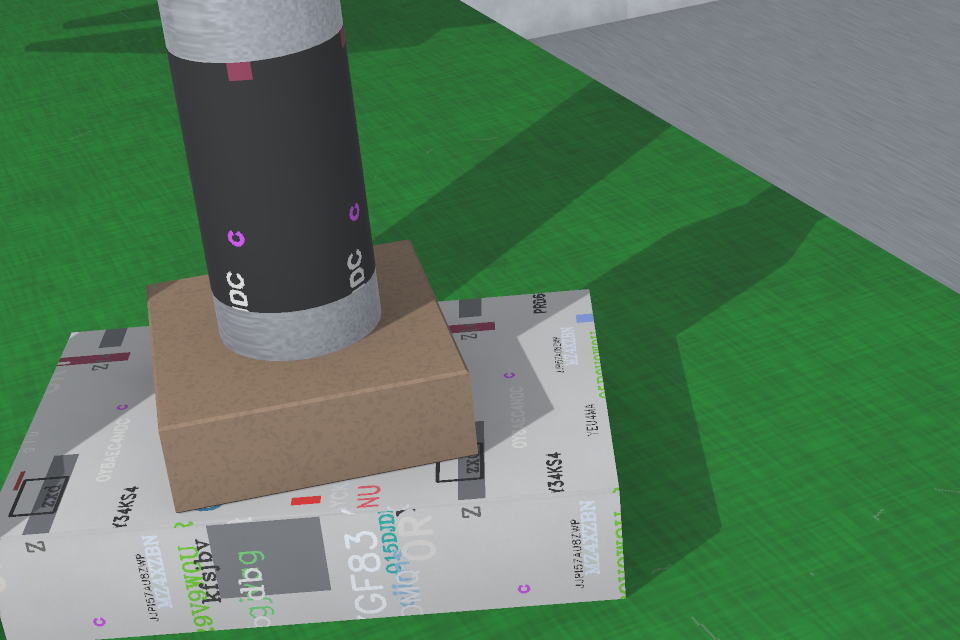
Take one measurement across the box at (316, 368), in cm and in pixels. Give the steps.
Physical span ≈ 8.2 cm
Endpoints: (156, 400), (455, 342)
Span in the image = √((455 − 156)² + (400 − 342)²) = 305 px
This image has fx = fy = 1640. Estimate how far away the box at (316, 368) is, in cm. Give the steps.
Depth = focal length × physical span / span in the image = 1640 × 8.2 / 305 = 44.1 cm
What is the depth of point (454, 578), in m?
0.442
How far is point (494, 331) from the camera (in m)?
0.513
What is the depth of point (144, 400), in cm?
49.4
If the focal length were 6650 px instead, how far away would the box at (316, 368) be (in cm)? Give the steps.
Depth = focal length × physical span / span in the image = 6650 × 8.2 / 305 = 178.8 cm
